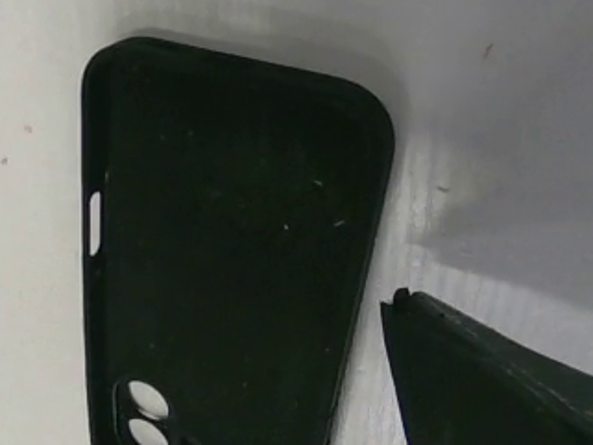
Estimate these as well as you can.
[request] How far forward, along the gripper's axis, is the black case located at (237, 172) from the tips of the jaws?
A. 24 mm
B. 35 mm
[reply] B
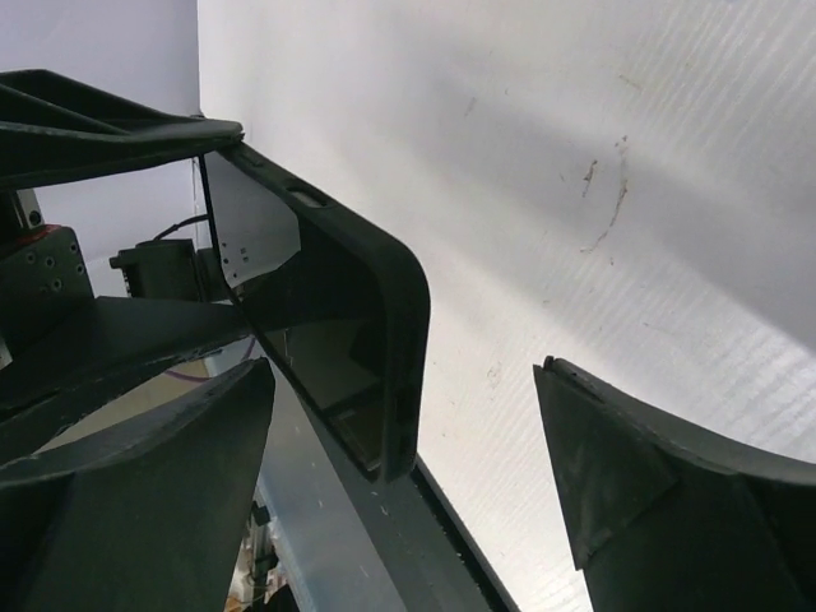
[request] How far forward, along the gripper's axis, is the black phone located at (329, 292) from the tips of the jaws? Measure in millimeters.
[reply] 11 mm
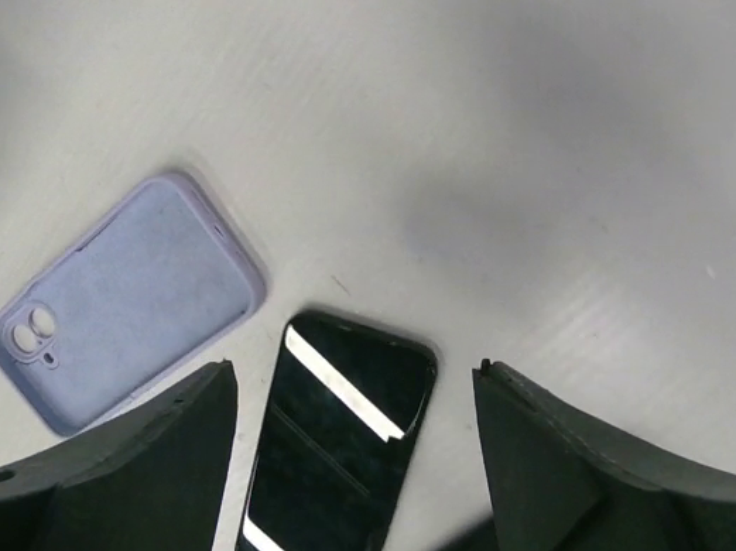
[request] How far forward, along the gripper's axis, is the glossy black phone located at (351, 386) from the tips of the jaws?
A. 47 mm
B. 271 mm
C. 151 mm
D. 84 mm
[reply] A
